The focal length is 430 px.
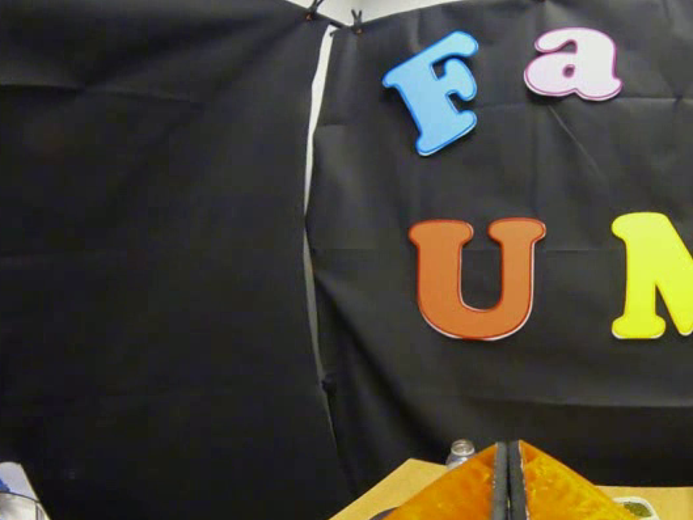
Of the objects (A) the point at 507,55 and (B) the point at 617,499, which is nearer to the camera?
(B) the point at 617,499

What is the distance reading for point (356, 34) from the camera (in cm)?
112.1

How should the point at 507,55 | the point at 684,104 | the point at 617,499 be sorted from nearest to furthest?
the point at 617,499
the point at 684,104
the point at 507,55

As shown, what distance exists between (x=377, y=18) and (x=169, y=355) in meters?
1.148

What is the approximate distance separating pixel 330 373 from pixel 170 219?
1.968ft

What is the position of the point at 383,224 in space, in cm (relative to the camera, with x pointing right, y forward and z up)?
(8.8, 101.8, 9.7)

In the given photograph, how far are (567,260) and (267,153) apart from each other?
0.779 meters

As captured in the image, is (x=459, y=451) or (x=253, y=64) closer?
(x=459, y=451)

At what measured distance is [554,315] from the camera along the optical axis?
2.468ft

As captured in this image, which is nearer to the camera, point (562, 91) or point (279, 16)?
point (562, 91)

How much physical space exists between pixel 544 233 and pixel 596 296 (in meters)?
0.188

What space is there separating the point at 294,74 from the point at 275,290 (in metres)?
0.654

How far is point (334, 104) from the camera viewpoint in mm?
1124

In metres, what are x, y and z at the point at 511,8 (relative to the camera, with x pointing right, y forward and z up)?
(0.351, 0.857, 0.757)

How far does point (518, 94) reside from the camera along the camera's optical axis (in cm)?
84.4

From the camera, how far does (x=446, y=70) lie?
0.943 meters

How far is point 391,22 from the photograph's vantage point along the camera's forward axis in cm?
105.2

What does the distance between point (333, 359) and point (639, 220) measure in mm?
842

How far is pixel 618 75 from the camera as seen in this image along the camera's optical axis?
71.1 cm

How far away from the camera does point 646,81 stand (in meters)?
0.678

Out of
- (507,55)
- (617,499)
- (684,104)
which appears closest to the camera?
(617,499)

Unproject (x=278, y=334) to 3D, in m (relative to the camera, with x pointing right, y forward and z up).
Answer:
(-0.183, 1.051, -0.207)

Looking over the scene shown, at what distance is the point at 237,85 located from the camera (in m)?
0.963
